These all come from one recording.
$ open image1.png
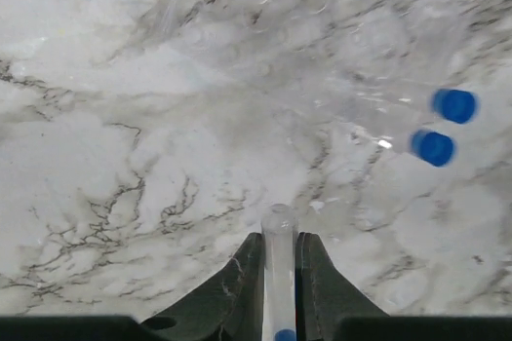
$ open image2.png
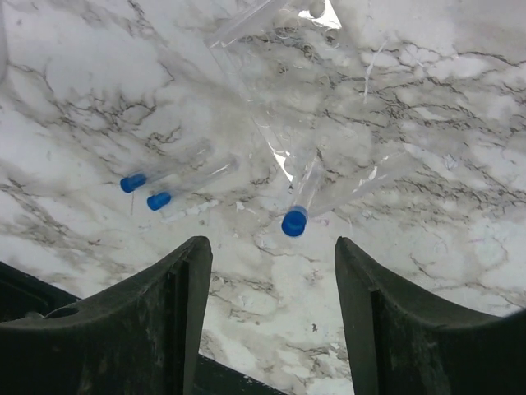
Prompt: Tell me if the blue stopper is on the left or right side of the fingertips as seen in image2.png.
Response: left

